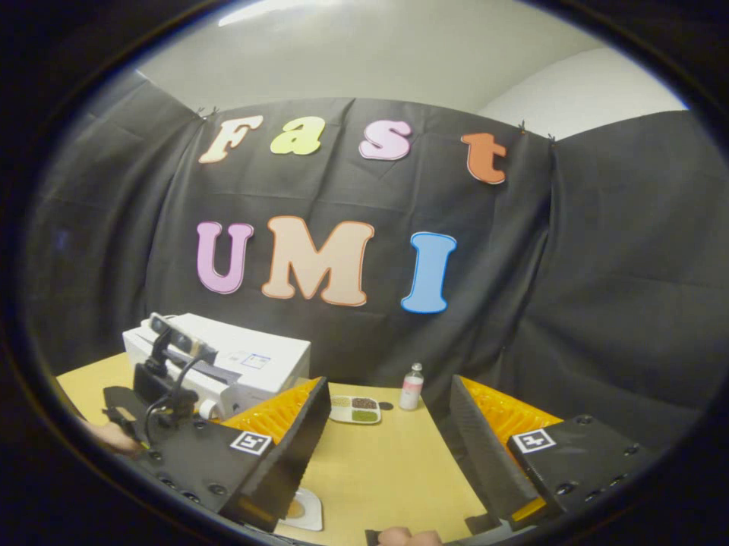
point (490, 334) distance from viewpoint (m) = 0.840
line length point (287, 365) to point (546, 230) (m) = 1.025
measured depth of point (395, 272) (m) = 0.823
true distance point (490, 334) to point (395, 272) (m) = 0.484
measured depth of point (546, 230) (m) = 0.753
